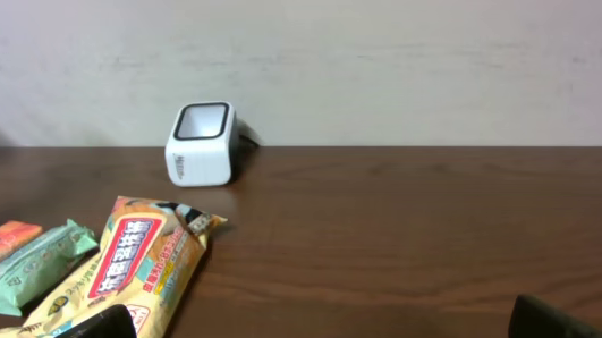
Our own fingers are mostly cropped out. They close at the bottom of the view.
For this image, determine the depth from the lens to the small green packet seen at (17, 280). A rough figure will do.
32 cm
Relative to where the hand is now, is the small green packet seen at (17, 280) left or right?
left
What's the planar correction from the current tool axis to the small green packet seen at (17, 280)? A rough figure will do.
left by 26 cm / down by 12 cm
